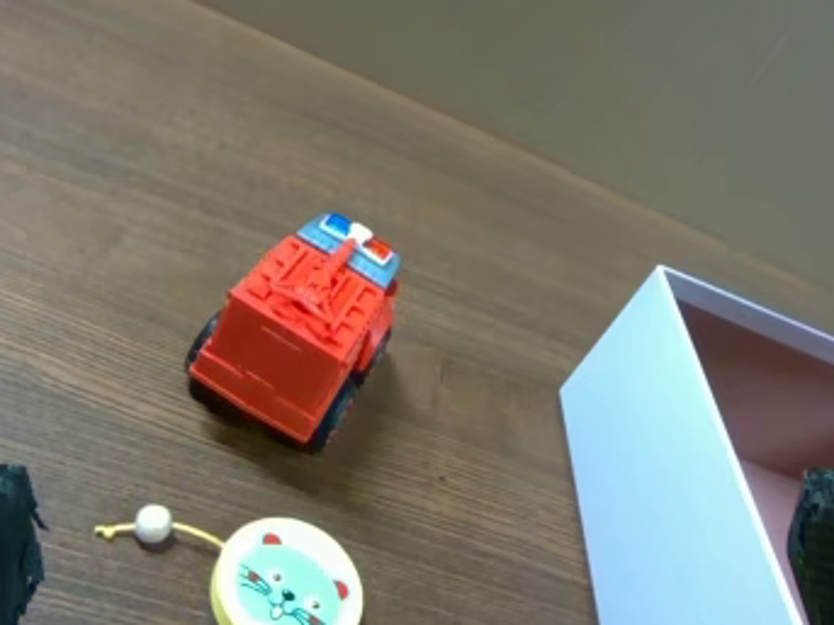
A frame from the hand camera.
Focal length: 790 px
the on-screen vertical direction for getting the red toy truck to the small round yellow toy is down
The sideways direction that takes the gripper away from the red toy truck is right.
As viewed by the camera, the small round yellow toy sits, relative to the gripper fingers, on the left.
